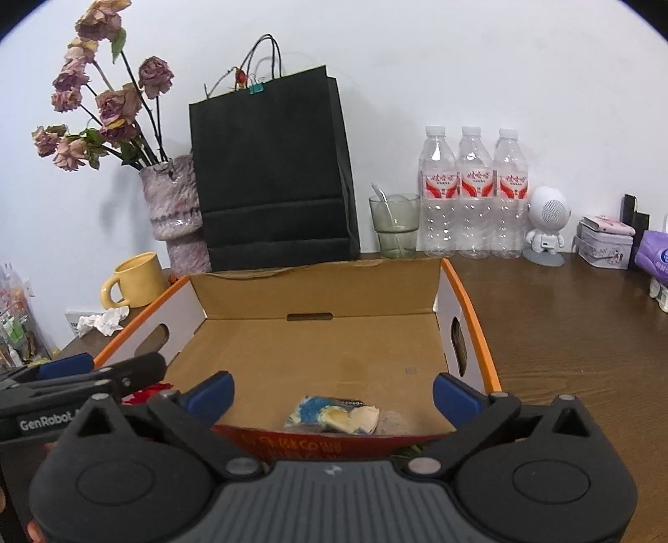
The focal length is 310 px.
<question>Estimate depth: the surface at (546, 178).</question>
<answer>0.439 m.</answer>
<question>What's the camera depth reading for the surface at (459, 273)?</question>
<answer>0.452 m.</answer>
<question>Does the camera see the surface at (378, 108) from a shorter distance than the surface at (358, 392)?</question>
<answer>No.</answer>
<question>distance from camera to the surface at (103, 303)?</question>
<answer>0.436 m.</answer>
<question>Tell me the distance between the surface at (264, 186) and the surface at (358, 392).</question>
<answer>0.340 m.</answer>
